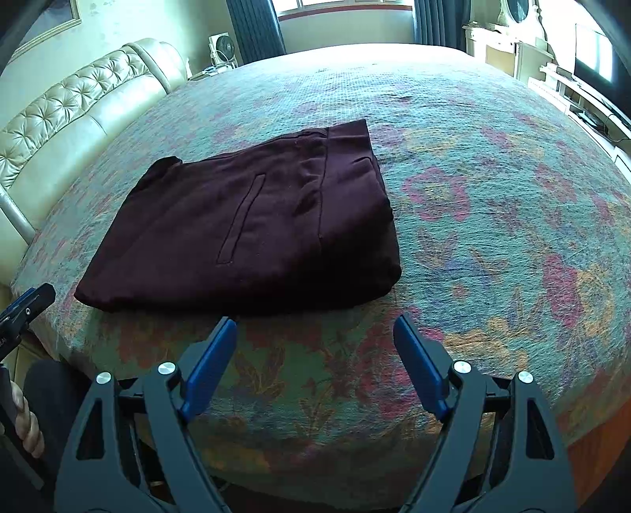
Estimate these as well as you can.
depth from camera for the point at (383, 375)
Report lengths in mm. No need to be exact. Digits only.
145
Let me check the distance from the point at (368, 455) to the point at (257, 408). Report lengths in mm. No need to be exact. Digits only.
83
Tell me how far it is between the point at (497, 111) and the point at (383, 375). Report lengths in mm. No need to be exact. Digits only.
558
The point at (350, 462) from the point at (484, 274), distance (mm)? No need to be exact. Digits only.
178
